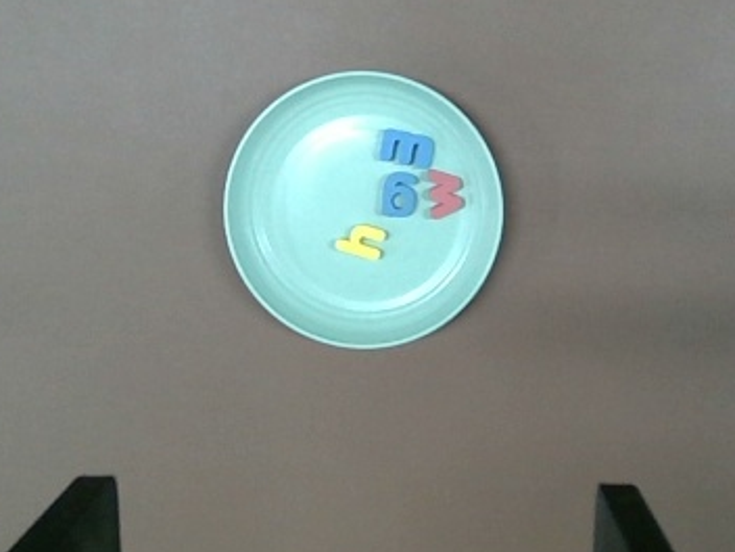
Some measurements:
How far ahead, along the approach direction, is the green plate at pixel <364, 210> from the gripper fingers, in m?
approx. 0.439 m
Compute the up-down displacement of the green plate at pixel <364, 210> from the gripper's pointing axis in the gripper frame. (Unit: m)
up: 0.030 m
